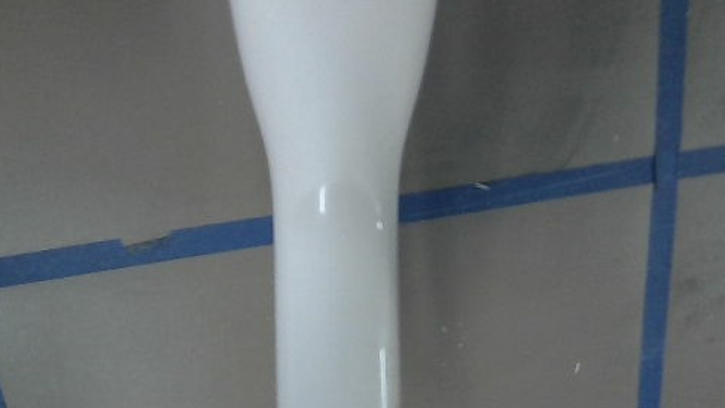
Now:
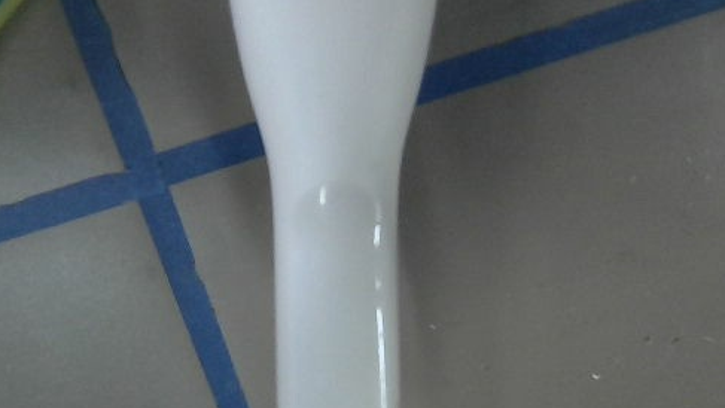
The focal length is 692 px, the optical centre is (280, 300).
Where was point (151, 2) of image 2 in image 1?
out of view
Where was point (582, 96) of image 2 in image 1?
hidden
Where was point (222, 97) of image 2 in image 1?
[28, 224]
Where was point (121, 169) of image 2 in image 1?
out of view
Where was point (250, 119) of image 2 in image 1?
[53, 246]
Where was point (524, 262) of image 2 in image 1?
hidden
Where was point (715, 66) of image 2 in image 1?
[467, 254]
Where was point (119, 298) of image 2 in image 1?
out of view
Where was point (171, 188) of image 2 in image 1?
out of view
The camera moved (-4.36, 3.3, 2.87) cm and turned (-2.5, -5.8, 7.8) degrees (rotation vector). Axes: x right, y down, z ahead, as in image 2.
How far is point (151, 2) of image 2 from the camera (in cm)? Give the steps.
Same point in image 1: out of view, so can't triangulate
Estimated depth ≈ 18.3 cm
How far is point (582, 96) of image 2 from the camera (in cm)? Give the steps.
Same point in image 1: hidden, so can't triangulate
Estimated depth ≈ 20.4 cm
